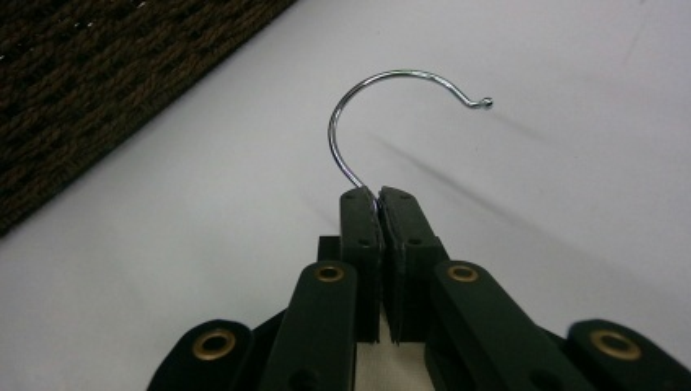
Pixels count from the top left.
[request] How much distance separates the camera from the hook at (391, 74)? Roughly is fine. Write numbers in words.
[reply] nineteen centimetres
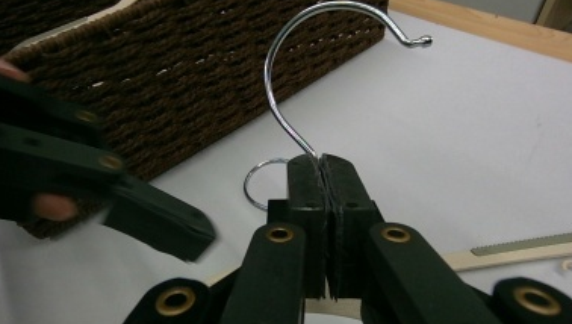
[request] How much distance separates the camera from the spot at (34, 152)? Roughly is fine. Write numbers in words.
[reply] ten centimetres
